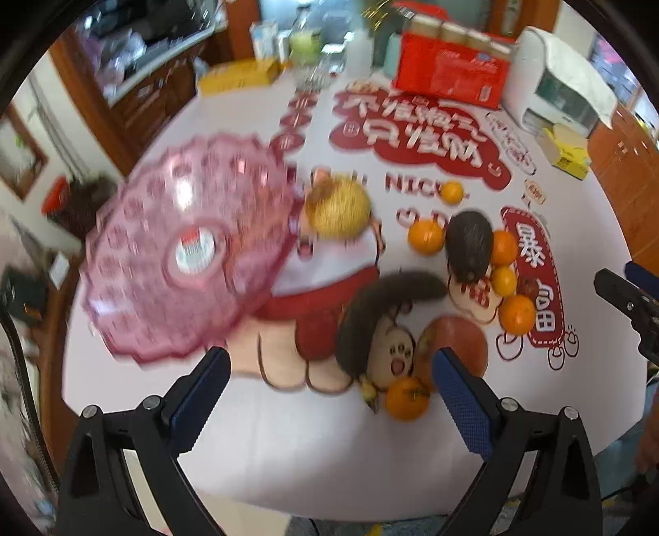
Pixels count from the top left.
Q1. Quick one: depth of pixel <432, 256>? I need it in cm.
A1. 26.8 cm

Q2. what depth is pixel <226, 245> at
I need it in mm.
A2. 275 mm

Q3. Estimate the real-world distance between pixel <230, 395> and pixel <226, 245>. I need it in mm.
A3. 165 mm

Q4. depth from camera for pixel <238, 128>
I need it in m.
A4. 0.375 m

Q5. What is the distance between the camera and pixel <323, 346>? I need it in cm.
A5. 23.3 cm

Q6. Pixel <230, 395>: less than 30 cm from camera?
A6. yes

